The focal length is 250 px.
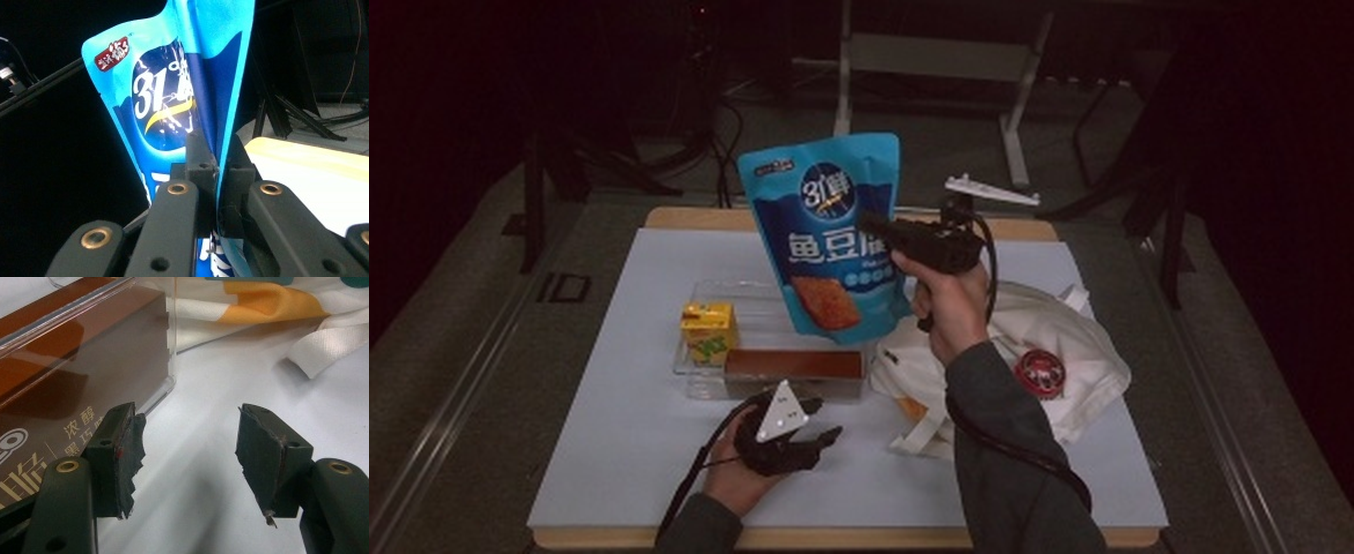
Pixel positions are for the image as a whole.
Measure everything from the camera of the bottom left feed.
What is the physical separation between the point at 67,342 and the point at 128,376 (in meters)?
0.038

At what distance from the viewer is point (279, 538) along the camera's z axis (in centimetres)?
11.0

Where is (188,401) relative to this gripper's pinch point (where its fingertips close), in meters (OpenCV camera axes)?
(0.001, -0.011, 0.046)

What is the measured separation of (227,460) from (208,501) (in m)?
0.025

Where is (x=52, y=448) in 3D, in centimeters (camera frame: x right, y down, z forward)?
(-5.5, 1.4, 9.9)

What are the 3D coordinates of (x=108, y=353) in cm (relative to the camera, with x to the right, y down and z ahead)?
(-3.2, -2.6, 10.4)

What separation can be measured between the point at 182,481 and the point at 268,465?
0.054 meters

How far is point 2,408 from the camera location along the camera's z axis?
74mm

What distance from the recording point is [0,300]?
0.238 metres

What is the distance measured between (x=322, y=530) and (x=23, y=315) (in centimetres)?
13.3

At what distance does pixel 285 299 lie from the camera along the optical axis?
16.7cm

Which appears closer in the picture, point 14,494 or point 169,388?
point 14,494

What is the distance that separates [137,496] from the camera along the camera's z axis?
118 mm

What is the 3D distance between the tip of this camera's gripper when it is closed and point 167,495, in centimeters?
3.8

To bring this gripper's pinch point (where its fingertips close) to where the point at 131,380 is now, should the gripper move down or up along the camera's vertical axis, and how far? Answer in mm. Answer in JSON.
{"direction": "up", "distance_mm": 20}

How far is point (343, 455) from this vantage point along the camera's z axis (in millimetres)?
137

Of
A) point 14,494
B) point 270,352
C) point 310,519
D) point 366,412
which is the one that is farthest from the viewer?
point 270,352

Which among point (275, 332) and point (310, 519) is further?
point (275, 332)

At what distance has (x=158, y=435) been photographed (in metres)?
0.141

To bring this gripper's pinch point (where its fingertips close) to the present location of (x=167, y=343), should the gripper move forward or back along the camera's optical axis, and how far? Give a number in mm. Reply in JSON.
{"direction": "forward", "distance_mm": 28}

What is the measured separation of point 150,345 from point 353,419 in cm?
12.4

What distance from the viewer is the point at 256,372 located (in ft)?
0.576

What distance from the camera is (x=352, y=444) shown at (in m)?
0.142

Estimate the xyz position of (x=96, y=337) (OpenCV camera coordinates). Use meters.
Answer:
(-0.034, -0.030, 0.095)

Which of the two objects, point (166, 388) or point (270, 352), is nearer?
point (166, 388)

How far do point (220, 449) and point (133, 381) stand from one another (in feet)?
0.192

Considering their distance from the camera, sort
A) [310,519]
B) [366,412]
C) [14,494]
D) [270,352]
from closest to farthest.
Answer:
[310,519] → [14,494] → [366,412] → [270,352]
